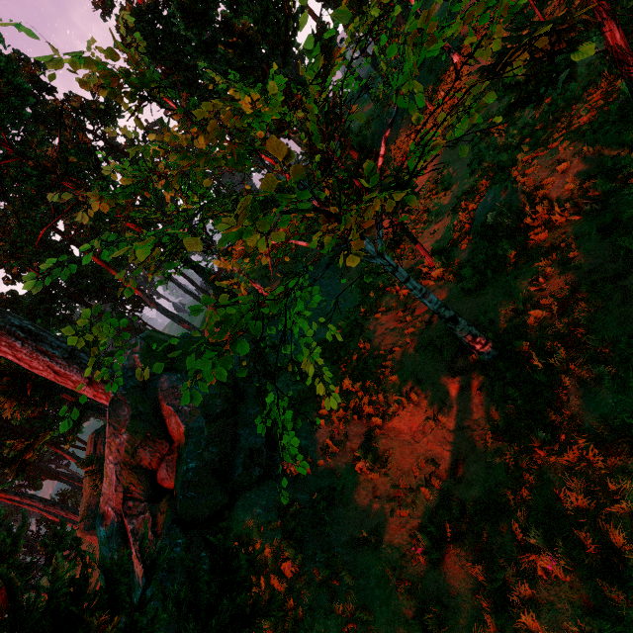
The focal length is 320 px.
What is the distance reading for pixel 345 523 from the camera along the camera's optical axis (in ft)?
21.7

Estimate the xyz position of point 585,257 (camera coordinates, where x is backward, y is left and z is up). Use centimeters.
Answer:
(-541, -459, 101)

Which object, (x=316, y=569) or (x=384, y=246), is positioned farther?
(x=316, y=569)

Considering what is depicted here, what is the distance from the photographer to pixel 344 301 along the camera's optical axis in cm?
1595

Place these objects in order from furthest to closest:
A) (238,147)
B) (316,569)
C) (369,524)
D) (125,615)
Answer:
1. (125,615)
2. (369,524)
3. (316,569)
4. (238,147)

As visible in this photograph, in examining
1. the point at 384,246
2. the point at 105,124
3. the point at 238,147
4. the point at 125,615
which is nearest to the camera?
the point at 238,147

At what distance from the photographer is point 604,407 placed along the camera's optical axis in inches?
156

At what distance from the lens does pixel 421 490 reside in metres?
5.91

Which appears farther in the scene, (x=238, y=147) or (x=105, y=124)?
(x=105, y=124)

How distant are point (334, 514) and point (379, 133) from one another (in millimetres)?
27379

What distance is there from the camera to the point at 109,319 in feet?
10.1

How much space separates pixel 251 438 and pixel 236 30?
20.6 metres

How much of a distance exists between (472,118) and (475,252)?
6292 millimetres

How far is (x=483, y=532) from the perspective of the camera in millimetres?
4699

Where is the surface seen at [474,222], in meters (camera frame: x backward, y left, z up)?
(-10.45, -5.21, 3.12)

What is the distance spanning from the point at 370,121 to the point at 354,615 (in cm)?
3243

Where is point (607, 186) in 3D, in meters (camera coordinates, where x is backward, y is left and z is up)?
(-5.77, -5.31, 2.37)

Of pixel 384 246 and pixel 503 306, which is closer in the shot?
pixel 384 246

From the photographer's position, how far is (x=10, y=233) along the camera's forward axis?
20.2 meters

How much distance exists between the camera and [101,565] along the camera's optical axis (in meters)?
2.40

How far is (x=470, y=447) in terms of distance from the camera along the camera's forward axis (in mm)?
5680

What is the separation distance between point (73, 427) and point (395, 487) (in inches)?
810

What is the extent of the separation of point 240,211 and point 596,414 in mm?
4915
